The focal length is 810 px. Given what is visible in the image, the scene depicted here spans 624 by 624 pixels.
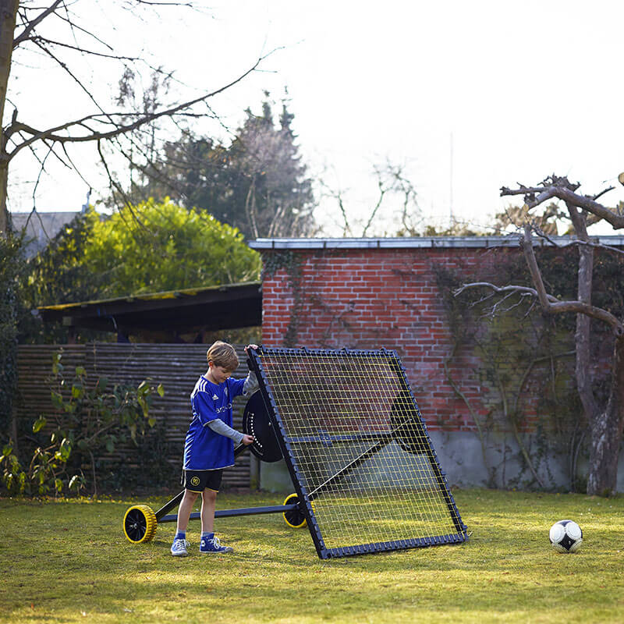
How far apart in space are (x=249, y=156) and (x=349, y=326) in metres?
3.88

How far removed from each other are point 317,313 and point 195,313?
341 centimetres

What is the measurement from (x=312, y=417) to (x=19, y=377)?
3929 millimetres

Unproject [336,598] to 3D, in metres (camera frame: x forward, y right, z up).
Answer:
(4.43, 0.13, -1.56)

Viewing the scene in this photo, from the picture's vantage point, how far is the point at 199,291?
11.4 m

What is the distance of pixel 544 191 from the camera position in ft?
22.3

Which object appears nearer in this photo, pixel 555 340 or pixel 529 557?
pixel 529 557

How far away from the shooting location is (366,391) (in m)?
10.1

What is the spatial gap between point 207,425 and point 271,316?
491 centimetres

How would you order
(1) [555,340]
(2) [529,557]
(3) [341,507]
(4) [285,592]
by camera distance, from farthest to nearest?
(1) [555,340], (3) [341,507], (2) [529,557], (4) [285,592]

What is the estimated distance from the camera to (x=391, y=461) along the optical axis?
9.50m

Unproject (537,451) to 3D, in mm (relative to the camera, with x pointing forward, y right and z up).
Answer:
(10312, 2850, -1764)

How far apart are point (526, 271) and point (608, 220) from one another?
3537mm

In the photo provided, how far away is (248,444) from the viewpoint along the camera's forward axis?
19.0 feet

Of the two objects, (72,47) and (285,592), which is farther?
(72,47)

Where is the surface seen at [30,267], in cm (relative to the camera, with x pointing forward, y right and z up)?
(1427, -494, 79)

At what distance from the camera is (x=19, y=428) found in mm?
10609

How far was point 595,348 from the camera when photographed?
1027cm

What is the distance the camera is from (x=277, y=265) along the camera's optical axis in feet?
35.1

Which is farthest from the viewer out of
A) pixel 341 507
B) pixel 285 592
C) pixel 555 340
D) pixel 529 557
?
pixel 555 340

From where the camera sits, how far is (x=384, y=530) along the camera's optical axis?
684 centimetres

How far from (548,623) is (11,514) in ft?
20.0
